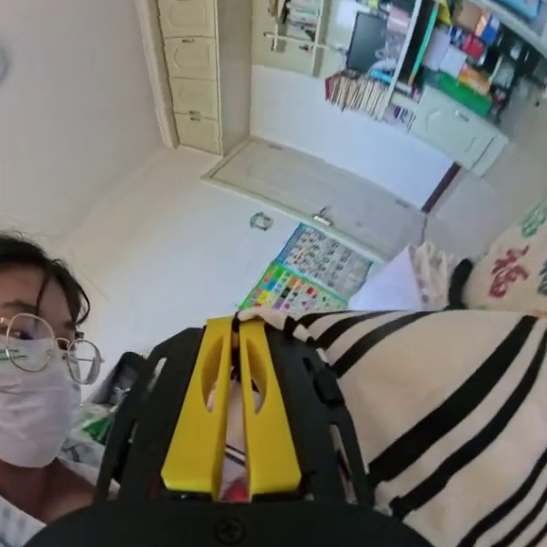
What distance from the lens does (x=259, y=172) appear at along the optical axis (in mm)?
2304

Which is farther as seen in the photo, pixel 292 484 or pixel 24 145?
pixel 24 145

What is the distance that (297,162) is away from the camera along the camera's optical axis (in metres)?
2.413

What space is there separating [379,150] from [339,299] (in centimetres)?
134.4

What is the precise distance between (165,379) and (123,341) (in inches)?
69.17

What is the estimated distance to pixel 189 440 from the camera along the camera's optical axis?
58 mm

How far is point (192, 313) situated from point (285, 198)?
3.894 ft

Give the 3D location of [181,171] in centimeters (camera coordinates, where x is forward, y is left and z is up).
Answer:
(227.0, 80.1, 94.6)

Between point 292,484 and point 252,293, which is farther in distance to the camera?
point 252,293

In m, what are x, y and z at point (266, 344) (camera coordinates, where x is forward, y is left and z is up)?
(0.098, 0.002, -0.026)

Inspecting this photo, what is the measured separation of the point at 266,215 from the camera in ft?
6.770

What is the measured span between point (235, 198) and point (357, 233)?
3.259ft

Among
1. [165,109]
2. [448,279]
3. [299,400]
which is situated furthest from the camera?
[165,109]

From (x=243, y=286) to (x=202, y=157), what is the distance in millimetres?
1416

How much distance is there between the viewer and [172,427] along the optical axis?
0.061 m

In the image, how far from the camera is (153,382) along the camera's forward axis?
0.073 m

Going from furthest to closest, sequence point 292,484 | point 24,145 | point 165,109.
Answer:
point 165,109 → point 24,145 → point 292,484

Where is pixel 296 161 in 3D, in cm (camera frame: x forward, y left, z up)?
(242.3, -23.0, 104.4)

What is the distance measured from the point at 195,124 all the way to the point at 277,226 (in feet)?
4.077

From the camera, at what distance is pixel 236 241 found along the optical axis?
75.82 inches

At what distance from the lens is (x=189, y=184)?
2193 millimetres

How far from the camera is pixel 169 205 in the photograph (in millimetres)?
2063
